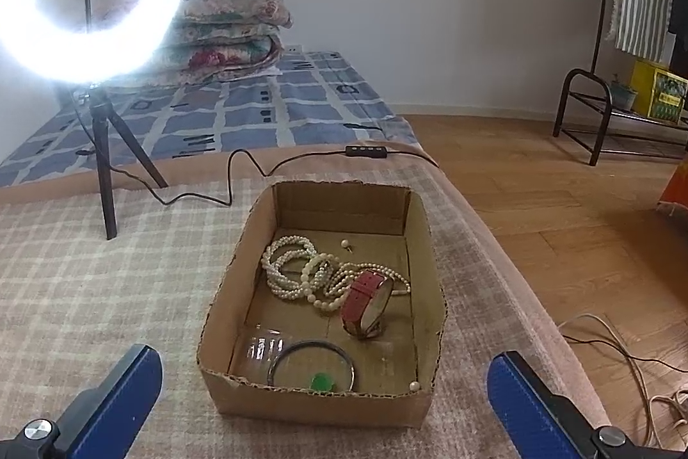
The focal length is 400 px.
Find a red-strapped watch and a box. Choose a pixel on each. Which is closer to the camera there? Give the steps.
Red-strapped watch: at (369, 295), depth ≈ 30.9 cm
Box: at (383, 223), depth ≈ 45.4 cm
Compare the depths: 30.9 < 45.4
Answer: red-strapped watch
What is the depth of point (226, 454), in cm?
25.3
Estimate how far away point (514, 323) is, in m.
0.337
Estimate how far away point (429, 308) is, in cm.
31.6
